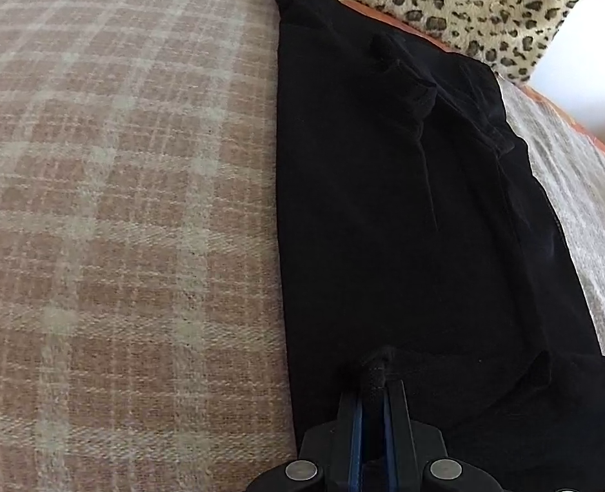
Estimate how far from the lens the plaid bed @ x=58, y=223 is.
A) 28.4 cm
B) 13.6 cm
B
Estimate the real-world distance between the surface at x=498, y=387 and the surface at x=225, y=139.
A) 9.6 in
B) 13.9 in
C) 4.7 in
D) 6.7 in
D
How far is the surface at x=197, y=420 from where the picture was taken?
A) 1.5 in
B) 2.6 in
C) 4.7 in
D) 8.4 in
C
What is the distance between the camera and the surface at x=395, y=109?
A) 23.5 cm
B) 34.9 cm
A
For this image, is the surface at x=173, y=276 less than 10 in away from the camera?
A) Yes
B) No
A
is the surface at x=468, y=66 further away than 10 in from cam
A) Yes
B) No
A
